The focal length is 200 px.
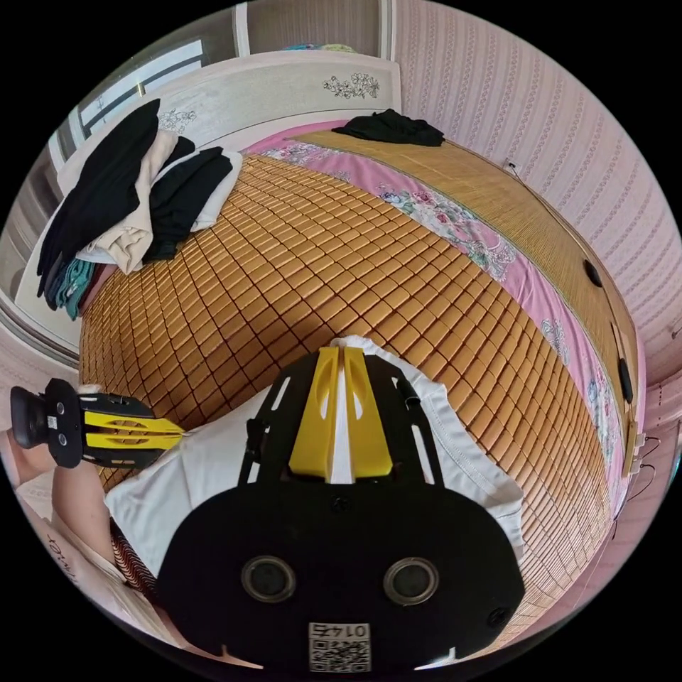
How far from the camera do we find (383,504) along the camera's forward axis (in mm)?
43

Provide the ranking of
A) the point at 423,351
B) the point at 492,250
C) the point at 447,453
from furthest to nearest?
the point at 492,250 → the point at 423,351 → the point at 447,453

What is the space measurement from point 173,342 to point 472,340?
1.523 ft

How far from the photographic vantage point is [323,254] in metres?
0.310

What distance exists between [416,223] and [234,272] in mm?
361

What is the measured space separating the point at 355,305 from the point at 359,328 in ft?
0.117

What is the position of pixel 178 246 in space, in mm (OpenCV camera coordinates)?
(-354, -218, 313)

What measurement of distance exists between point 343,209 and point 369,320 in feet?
0.880

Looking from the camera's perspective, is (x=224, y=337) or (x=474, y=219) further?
(x=474, y=219)

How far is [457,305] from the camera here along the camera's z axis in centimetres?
27.6

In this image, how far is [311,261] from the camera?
1.000 ft

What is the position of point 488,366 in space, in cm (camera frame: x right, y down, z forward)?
(21.1, 2.8, 24.1)

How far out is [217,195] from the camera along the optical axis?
30.6 cm

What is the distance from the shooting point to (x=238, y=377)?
239 millimetres

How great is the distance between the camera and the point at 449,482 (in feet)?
0.609

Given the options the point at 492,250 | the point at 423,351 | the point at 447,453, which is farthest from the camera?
the point at 492,250

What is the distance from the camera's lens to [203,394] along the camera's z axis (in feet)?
0.758

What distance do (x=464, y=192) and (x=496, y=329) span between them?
0.476 m

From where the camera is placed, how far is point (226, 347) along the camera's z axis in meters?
0.254

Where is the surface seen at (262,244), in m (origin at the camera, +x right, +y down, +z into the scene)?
(-0.145, -0.187, 0.319)

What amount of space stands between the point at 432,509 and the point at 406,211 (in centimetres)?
48.5

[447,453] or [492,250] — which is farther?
[492,250]

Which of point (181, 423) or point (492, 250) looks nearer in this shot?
point (181, 423)
